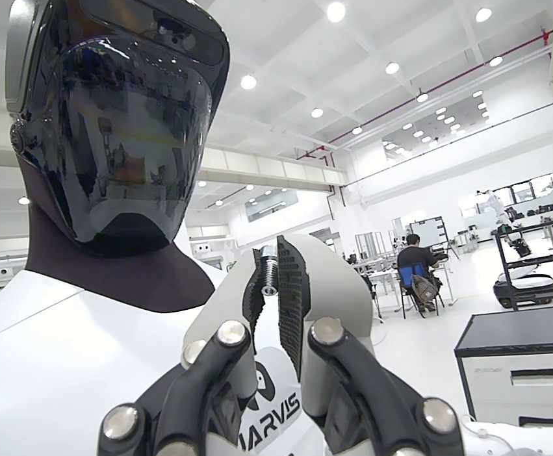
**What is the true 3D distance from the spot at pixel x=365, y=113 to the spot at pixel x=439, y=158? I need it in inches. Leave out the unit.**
70.2

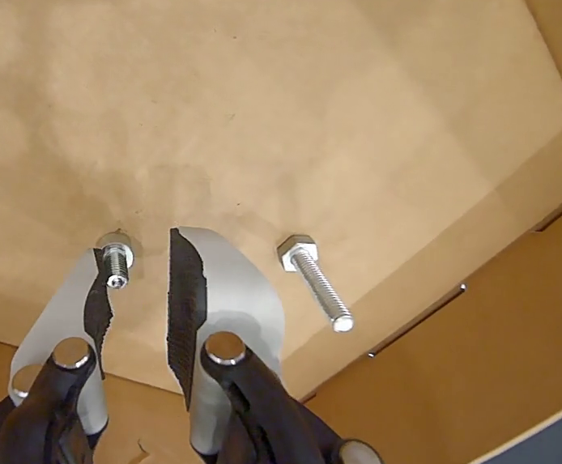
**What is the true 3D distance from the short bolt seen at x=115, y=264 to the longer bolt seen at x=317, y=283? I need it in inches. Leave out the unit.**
2.8

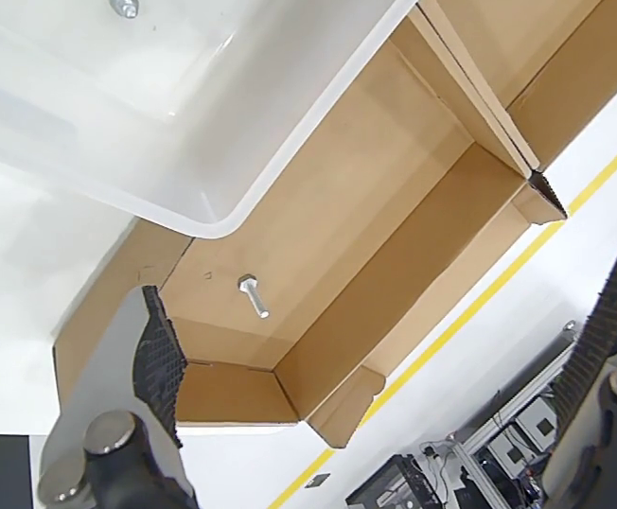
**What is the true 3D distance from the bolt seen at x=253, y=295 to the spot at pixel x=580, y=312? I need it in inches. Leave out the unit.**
115.6

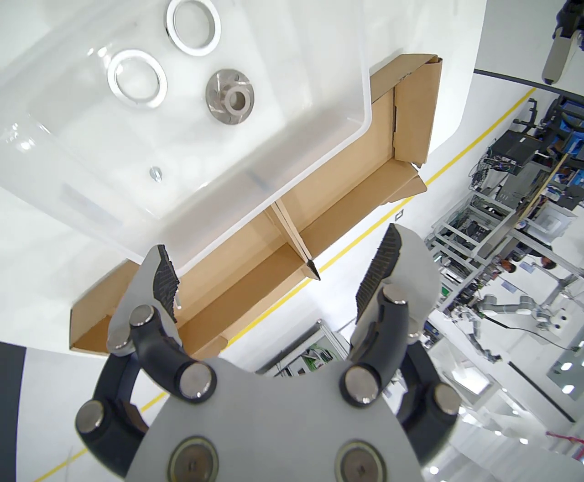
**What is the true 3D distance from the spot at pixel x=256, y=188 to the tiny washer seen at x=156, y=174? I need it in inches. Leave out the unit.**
4.7

